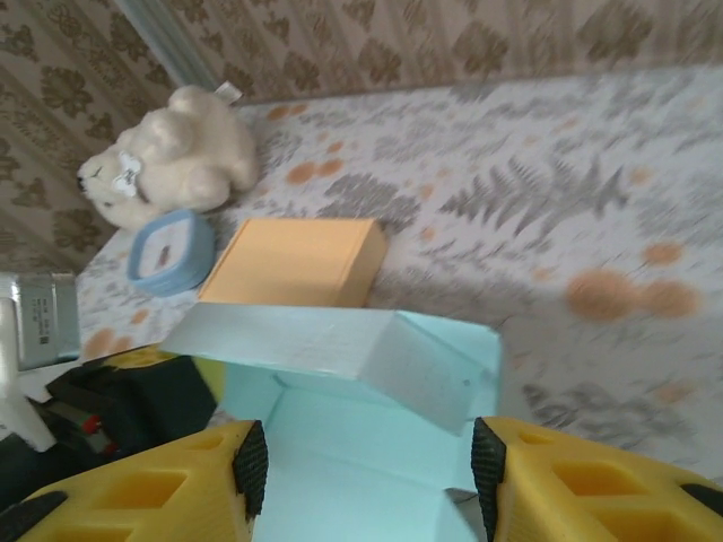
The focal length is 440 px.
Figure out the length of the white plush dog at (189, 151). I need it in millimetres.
218mm.

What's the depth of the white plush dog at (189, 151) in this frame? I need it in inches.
Depth: 19.5in.

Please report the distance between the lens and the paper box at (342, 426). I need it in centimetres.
28.7cm or so.

